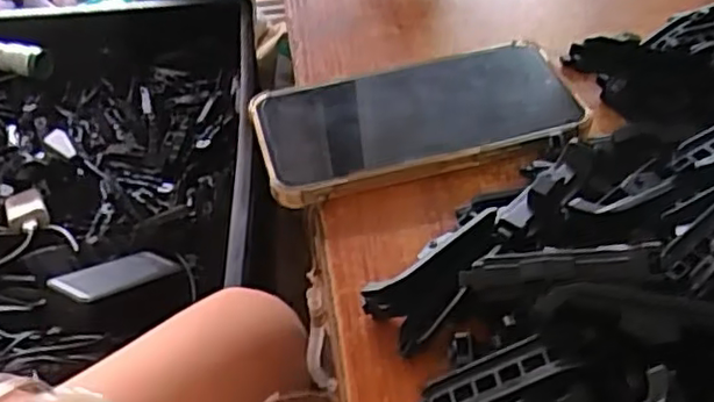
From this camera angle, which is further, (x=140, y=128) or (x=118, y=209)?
(x=140, y=128)

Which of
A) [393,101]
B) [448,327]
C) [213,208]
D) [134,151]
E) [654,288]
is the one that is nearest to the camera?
[654,288]

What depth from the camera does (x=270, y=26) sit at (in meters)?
1.52

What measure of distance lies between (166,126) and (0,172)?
0.20 metres

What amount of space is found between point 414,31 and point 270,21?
111.0cm

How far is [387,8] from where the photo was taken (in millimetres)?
500

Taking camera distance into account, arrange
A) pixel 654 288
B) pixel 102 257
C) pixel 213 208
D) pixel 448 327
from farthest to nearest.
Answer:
pixel 213 208
pixel 102 257
pixel 448 327
pixel 654 288

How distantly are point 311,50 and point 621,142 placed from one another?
194 millimetres

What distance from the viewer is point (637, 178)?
1.068 feet

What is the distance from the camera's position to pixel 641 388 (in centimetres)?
25.7

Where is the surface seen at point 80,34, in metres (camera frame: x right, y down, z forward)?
(-0.382, -0.231, 1.038)

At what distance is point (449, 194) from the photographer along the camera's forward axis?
377 millimetres

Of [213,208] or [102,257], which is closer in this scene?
[102,257]

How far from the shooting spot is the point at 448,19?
490 mm

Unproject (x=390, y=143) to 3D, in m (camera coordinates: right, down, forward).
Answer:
(0.017, -0.029, 0.382)

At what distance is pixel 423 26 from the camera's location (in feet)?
1.59

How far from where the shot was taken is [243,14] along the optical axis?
3.386 ft

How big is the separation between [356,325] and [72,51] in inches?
34.31

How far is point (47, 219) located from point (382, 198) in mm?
576

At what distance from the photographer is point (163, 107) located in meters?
0.97

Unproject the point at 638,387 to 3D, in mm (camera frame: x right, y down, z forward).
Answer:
(97, 64, 258)

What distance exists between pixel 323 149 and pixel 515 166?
3.87 inches

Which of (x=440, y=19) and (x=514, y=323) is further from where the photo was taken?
(x=440, y=19)
